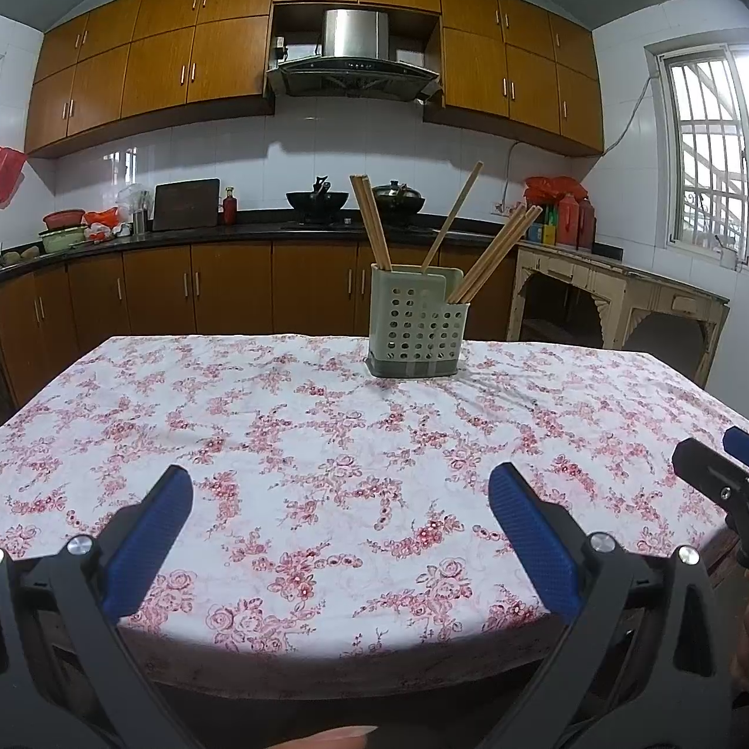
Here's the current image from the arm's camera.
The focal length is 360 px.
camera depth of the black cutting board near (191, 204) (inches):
72.4
